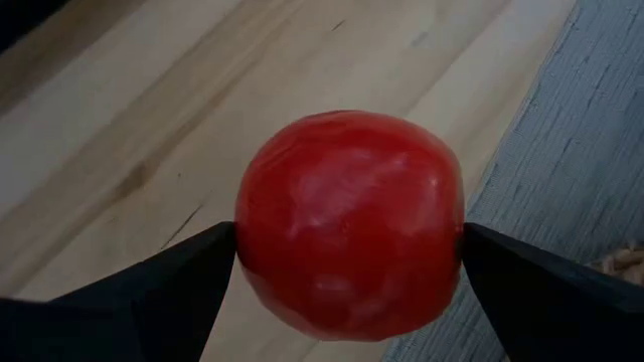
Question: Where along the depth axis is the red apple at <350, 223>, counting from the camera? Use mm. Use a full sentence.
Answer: The red apple at <350, 223> has a depth from the camera of 85 millimetres.

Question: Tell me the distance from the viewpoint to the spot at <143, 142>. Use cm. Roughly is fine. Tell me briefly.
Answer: The spot at <143, 142> is at a depth of 14 centimetres.

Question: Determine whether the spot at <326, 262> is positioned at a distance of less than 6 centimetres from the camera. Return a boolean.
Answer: false

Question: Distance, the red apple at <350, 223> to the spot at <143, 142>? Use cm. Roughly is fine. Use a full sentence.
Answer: The vector from the red apple at <350, 223> to the spot at <143, 142> has a length of 10 centimetres.

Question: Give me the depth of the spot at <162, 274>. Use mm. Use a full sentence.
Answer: The spot at <162, 274> appears at a camera distance of 68 millimetres.

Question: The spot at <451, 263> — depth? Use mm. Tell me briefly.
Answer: The spot at <451, 263> sits 94 millimetres from the camera.

